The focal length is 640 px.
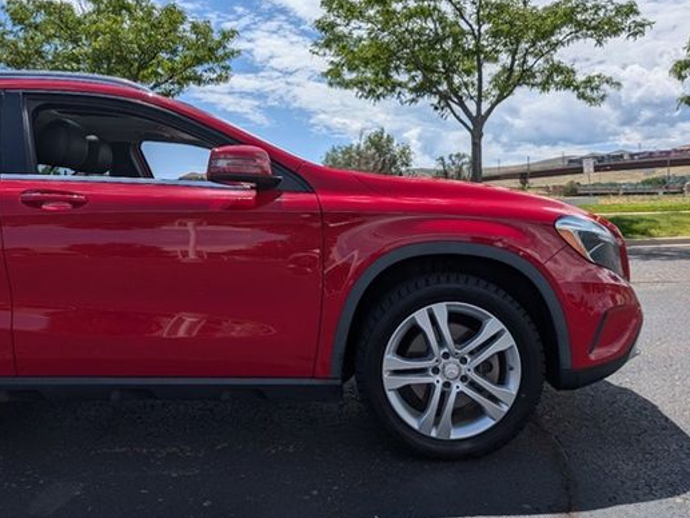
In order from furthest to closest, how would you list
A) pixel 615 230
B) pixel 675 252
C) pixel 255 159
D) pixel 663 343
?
pixel 675 252 → pixel 663 343 → pixel 615 230 → pixel 255 159

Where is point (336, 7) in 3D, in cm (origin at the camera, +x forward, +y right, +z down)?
(1424, -18, -561)

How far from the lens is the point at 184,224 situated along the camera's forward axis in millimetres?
2740

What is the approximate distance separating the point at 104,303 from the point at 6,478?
0.89m

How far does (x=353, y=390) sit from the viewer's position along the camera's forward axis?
3906 mm

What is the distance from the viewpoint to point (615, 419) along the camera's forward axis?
3.41 meters

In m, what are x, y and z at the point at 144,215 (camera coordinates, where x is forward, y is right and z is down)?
(2.74, -0.85, -0.18)

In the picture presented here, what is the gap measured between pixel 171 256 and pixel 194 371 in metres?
0.51

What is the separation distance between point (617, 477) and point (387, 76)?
42.5ft

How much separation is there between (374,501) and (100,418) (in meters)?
1.71

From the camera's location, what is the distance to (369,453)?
305cm

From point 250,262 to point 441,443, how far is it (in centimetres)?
117

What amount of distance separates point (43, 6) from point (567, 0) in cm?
1283

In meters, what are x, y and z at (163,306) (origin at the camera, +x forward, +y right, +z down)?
(2.76, -0.77, 0.20)

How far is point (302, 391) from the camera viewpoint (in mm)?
2844

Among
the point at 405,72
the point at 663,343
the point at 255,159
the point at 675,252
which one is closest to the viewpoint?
the point at 255,159

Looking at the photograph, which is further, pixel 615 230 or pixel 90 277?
pixel 615 230

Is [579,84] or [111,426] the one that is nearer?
[111,426]

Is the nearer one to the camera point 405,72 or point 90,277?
point 90,277

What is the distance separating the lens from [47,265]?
2724 millimetres

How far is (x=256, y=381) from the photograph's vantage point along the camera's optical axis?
2832 mm

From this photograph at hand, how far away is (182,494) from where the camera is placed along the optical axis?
269 cm

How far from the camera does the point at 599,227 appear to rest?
3077mm
